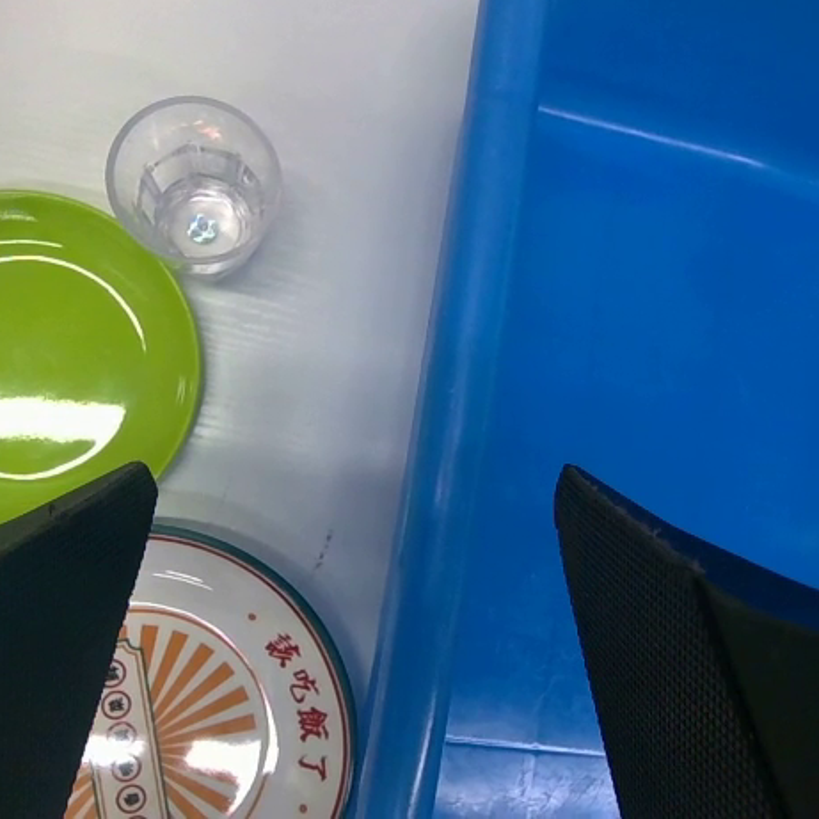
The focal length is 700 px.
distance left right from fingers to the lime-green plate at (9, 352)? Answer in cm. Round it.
16 cm to the left
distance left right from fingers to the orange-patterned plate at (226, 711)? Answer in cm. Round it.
6 cm to the left
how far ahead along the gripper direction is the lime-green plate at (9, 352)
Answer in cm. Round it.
13 cm
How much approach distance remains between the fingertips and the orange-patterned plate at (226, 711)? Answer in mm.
8 mm
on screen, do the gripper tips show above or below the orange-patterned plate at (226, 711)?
above
